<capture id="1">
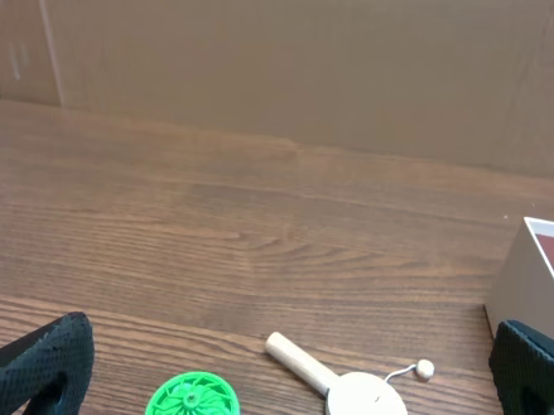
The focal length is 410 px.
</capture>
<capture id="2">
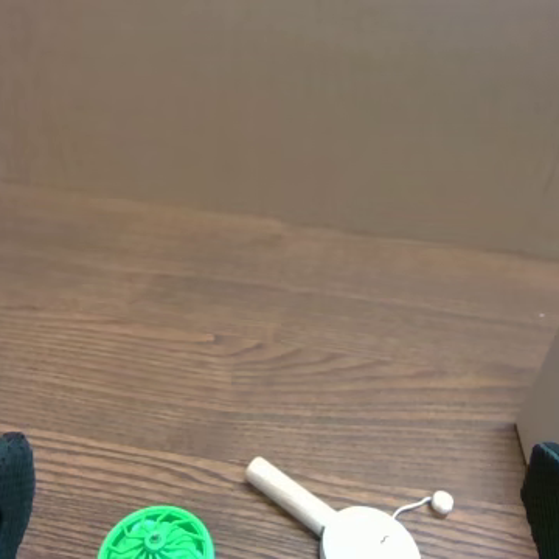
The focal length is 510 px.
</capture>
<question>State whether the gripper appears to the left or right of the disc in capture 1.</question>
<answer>left</answer>
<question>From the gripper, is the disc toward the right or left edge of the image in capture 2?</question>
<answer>left</answer>
